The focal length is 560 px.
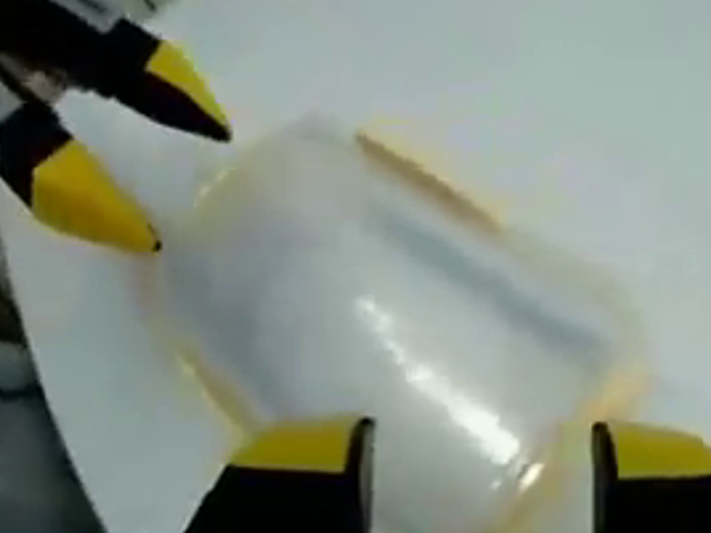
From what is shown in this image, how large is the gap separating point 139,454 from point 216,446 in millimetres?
51

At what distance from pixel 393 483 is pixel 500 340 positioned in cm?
7.5

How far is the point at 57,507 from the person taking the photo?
0.274m

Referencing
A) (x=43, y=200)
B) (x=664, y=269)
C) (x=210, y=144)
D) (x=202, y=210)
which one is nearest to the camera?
(x=43, y=200)

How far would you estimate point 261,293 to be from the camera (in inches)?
11.33

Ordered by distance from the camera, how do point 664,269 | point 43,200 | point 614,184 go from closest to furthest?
point 43,200 → point 664,269 → point 614,184

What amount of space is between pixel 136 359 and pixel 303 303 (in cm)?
10.9

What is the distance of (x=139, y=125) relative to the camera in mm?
416

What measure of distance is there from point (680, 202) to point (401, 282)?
0.134 meters

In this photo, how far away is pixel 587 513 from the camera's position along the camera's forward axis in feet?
0.599

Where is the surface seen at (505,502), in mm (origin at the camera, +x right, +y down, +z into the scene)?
(52, 92, 197)

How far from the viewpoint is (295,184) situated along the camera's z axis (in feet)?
1.035

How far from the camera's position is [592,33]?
0.955 ft

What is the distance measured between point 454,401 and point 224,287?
14.1 cm

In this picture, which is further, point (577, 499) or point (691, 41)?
point (691, 41)

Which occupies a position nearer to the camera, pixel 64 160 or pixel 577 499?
pixel 64 160

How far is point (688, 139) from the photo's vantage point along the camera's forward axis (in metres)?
0.235

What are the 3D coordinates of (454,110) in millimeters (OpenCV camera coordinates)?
(54, -87, 300)

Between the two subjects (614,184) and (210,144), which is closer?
(614,184)

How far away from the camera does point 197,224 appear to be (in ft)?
1.087

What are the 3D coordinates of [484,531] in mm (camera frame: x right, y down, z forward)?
(44, 103, 195)

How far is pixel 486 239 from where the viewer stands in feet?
0.833

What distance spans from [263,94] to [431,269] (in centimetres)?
19.3
